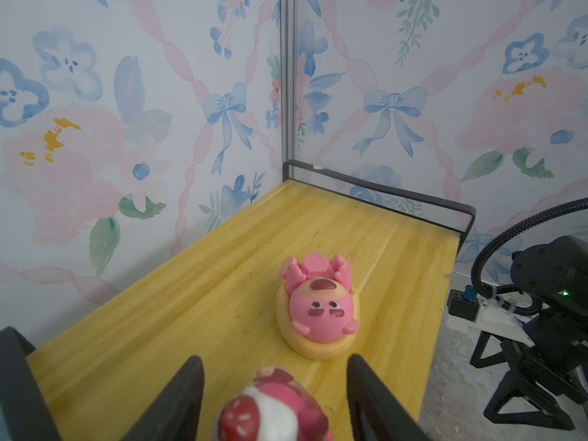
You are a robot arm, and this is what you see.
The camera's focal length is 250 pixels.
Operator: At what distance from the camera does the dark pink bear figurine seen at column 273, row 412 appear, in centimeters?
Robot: Estimated at 6.8 cm.
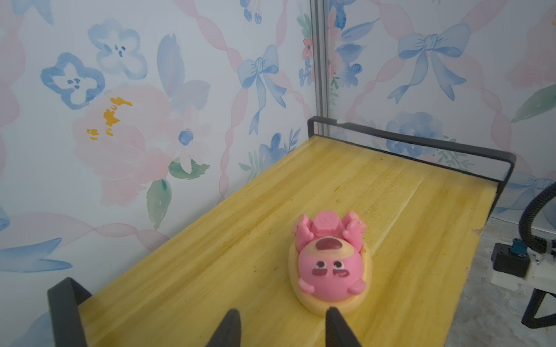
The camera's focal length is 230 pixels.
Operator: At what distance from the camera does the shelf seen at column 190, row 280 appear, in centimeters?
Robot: Estimated at 16.9 cm.
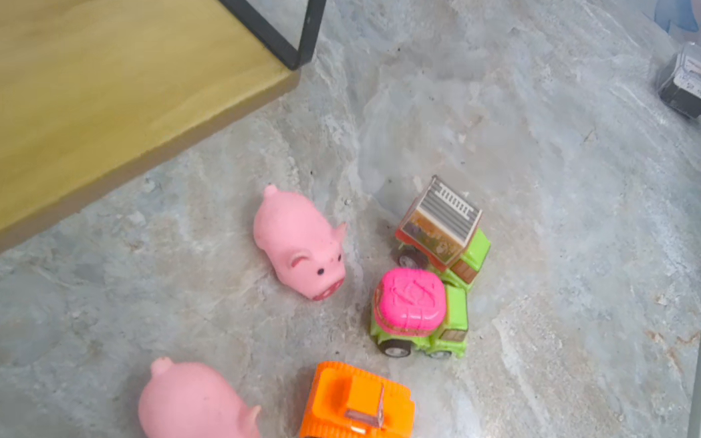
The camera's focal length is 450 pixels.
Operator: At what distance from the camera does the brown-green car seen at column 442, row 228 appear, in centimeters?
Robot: Estimated at 20.3 cm.
